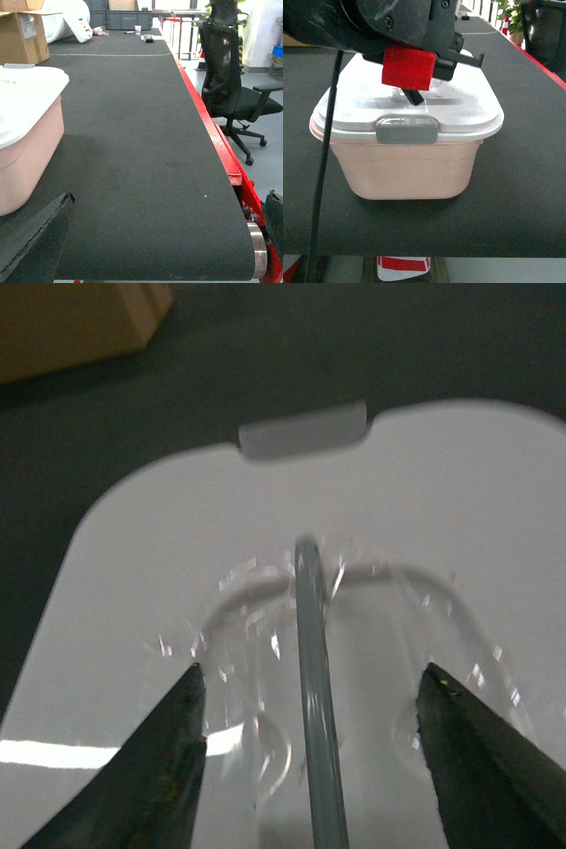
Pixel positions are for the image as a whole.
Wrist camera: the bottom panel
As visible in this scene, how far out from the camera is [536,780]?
67 millimetres

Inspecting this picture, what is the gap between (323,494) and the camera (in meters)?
0.20

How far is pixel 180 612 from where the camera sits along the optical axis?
0.17 metres

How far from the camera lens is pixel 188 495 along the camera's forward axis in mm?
220

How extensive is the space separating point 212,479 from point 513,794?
0.18 m

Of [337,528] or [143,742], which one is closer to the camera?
[143,742]

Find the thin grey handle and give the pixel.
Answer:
(307, 602)

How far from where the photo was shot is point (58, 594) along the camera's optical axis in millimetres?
194

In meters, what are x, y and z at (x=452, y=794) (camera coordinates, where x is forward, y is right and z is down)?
(0.083, 0.030, 0.040)

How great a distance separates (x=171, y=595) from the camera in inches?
7.13

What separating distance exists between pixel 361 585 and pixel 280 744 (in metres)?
0.06

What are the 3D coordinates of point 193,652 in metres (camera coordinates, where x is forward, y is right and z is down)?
(0.160, -0.030, 0.029)

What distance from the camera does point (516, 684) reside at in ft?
0.43

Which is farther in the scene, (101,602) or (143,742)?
(101,602)

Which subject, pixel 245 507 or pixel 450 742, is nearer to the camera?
pixel 450 742

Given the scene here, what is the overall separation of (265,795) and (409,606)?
74mm

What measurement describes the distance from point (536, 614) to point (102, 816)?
0.13 metres

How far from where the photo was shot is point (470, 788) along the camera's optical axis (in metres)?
0.08
